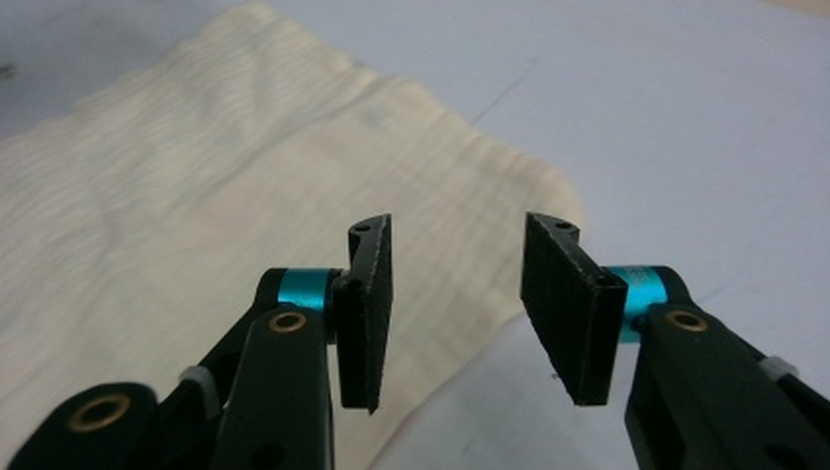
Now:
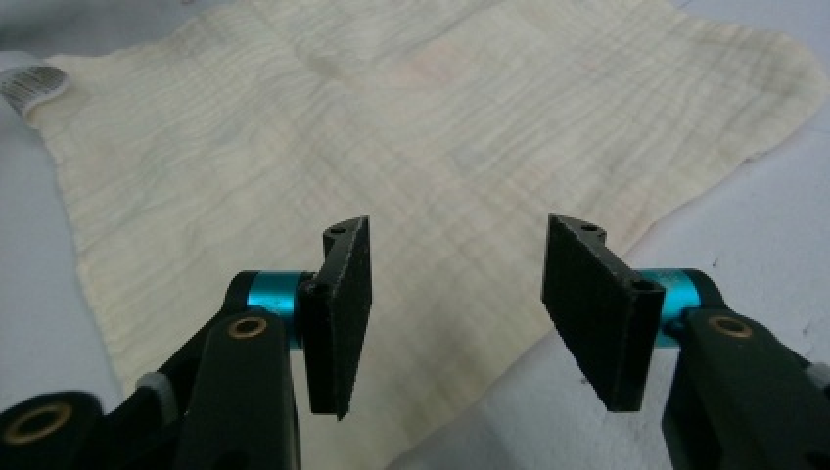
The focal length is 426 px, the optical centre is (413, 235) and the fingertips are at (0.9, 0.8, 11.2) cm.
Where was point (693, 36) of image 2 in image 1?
[479, 162]
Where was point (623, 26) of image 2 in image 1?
[417, 150]
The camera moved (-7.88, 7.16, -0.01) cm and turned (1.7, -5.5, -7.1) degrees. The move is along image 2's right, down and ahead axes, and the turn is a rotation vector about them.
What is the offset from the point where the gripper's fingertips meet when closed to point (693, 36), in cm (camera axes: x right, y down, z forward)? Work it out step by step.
In image 1: (479, 162)
Lens distortion: small
With the camera's turn undone = (479, 162) rotated by (-1.7, 5.5, 7.1) degrees = (529, 185)
Shift in x = 529 - 693 = -164 px
Pixels from centre = 529 - 413 = 116 px
Depth = (focal length × move right - pixels from centre × move ahead) / shift = (426 × (-7.88) - 116 × (-0.01)) / (-164) = (-3356.88 - (-1.16)) / (-164) = -3355.72 / (-164) = 20.5 cm
Right of the camera ≈ 13.7 cm
Down from the camera ≈ -9.7 cm
Offset = (right, down, depth) - fingertips = (13.7, -9.7, 20.5) - (0.9, 0.8, 11.2) = (12.8, -10.5, 9.3) cm
Between the fingers? no
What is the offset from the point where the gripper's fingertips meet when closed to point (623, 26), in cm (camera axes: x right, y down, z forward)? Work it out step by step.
In image 1: (417, 150)
Lens distortion: small
With the camera's turn undone = (417, 150) rotated by (-1.7, 5.5, 7.1) degrees = (468, 166)
Shift in x = 468 - 623 = -155 px
Pixels from centre = 468 - 413 = 55 px
Depth = (focal length × move right - pixels from centre × move ahead) / shift = (426 × (-7.88) - 55 × (-0.01)) / (-155) = (-3356.88 - (-0.55)) / (-155) = -3356.33 / (-155) = 21.7 cm
Right of the camera ≈ 10.8 cm
Down from the camera ≈ -10.8 cm
Offset = (right, down, depth) - fingertips = (10.8, -10.8, 21.7) - (0.9, 0.8, 11.2) = (9.9, -11.6, 10.5) cm
Between the fingers? no
